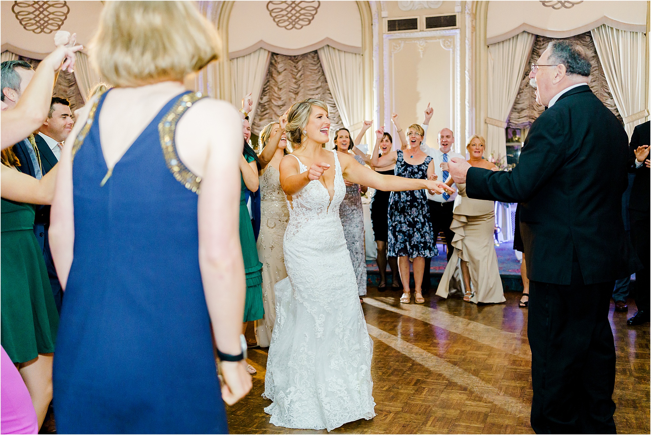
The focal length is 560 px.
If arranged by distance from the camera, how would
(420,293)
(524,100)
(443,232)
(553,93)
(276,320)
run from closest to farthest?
1. (553,93)
2. (276,320)
3. (420,293)
4. (443,232)
5. (524,100)

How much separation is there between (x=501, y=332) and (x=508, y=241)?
451 cm

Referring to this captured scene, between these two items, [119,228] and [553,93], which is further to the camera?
[553,93]

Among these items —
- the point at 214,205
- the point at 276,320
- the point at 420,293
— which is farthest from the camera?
the point at 420,293

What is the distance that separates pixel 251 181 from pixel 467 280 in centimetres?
295

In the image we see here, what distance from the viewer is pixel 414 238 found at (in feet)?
18.2

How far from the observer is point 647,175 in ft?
13.9

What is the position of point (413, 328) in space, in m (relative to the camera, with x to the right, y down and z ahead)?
(0.71, 0.89, 4.52)

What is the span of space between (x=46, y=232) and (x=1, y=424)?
145 centimetres

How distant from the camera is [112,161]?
113 centimetres

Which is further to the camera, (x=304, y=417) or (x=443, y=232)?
(x=443, y=232)

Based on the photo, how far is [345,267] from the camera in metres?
2.95

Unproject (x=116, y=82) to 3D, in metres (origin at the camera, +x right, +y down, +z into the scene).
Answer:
(-0.43, -0.28, 1.17)

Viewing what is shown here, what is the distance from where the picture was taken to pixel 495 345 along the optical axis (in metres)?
3.99

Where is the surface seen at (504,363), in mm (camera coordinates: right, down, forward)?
(1140, 931, 3580)

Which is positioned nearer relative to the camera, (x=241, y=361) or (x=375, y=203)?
(x=241, y=361)

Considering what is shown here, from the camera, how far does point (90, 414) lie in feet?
3.77

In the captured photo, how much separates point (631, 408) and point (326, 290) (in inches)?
64.7

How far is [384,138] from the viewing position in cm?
629

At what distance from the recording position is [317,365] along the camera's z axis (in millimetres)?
2797

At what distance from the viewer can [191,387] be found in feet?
3.79

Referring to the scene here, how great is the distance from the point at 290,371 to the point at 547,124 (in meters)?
1.68

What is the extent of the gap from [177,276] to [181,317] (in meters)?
0.08
